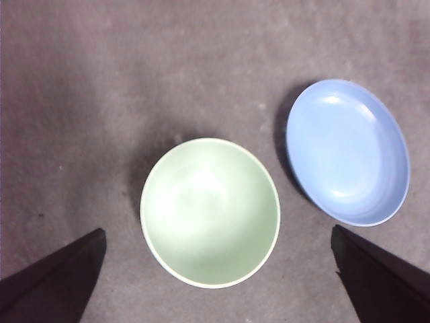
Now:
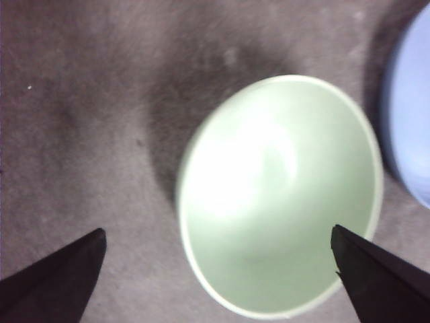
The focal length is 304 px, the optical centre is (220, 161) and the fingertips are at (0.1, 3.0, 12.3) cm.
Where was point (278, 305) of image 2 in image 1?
[226, 279]
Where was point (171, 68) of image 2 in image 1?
[141, 149]
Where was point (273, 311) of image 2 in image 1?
[223, 283]
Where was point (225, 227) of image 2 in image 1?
[182, 239]
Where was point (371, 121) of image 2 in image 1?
[286, 167]
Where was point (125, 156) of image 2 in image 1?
[115, 202]
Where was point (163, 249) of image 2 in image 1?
[143, 264]
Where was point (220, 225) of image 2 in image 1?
[177, 238]
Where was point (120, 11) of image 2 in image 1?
[111, 122]
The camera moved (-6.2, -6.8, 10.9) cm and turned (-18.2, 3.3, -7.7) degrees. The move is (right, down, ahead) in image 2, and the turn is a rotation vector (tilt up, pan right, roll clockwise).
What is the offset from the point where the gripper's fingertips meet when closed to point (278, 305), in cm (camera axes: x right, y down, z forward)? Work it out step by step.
Match in image 1: (226, 279)
Lens distortion: small
With the camera's turn undone = (226, 279) rotated by (18.2, -3.3, 7.7) degrees = (200, 176)
Shift in y = 176 - 305 = -129 px
Pixels from centre = 176 - 161 = 15 px
Depth = (focal length * move down - pixels from centre * move ahead) / shift = (304 * (-6.8) - 15 * 10.9) / (-129) = (-2067.2 - 163.5) / (-129) = -2230.7 / (-129) = 17.3 cm
Right of the camera = (x - centre x) * depth / focal length = (278 - 220) * 17.3 / 304 = 3.3 cm
Down from the camera = (y - centre y) * depth / focal length = (305 - 161) * 17.3 / 304 = 8.2 cm
From the fingertips = (right, down, depth) - fingertips = (3.3, 8.2, 17.3) - (0.1, 3.0, 12.3) = (3.2, 5.2, 5.0) cm
If I closed now, would that point be between the fingertips? no
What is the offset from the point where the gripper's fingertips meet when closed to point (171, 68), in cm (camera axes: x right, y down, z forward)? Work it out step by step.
Match in image 1: (141, 149)
Lens distortion: small
With the camera's turn undone = (141, 149) rotated by (18.2, -3.3, 7.7) degrees = (125, 34)
Shift in x = 125 - 171 = -46 px
Pixels from centre = 125 - 220 = -95 px
Depth = (focal length * move right - pixels from centre * move ahead) / shift = (304 * (-6.2) - (-95) * 10.9) / (-46) = (-1884.8 - (-1035.5)) / (-46) = -849.3 / (-46) = 18.5 cm
Right of the camera = (x - centre x) * depth / focal length = (171 - 220) * 18.5 / 304 = -3.0 cm
Down from the camera = (y - centre y) * depth / focal length = (68 - 161) * 18.5 / 304 = -5.7 cm
From the fingertips = (right, down, depth) - fingertips = (-3.0, -5.7, 18.5) - (0.1, 3.0, 12.3) = (-3.1, -8.7, 6.2) cm
If I closed now, would that point be between the fingertips? no
